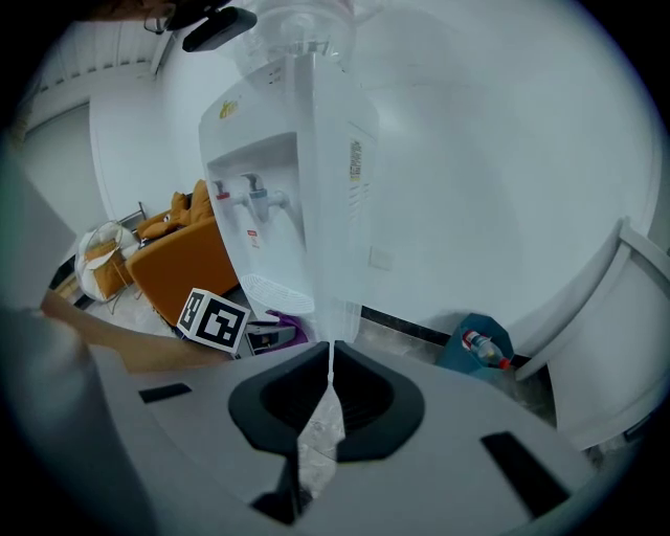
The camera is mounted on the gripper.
> the depth at the cloth located at <297, 334>?
A) 17.6 cm
B) 30.5 cm
B
> which is nearer, the point at <201, 338> or the bottle located at <476, 347>
A) the bottle located at <476, 347>
B) the point at <201, 338>
B
> Tell me: the point at <242, 199> or the point at <447, 276>, which is nearer the camera?
A) the point at <447, 276>
B) the point at <242, 199>
B
> Of the point at <395, 221> and the point at <330, 265>, is the latter farther from the camera?
A) No
B) Yes
A
> How far from the camera would you say the point at <251, 197> is?
A) 19.2 cm
B) 6.2 cm
C) 10.9 cm
D) 33.7 cm
A
> Give an estimate of the distance between the cloth located at <297, 334> and the point at <395, 221>.
A) 20.9 cm
B) 44.8 cm
C) 9.8 cm
D) 4.6 cm
B
> Measure the bottle located at <476, 347> to the point at <447, 276>, straight line.
A) 27.5 cm
B) 14.8 cm
A
> Next, the distance between the point at <330, 265> and the point at <201, 338>.
A) 21.8 cm
B) 47.0 cm
A
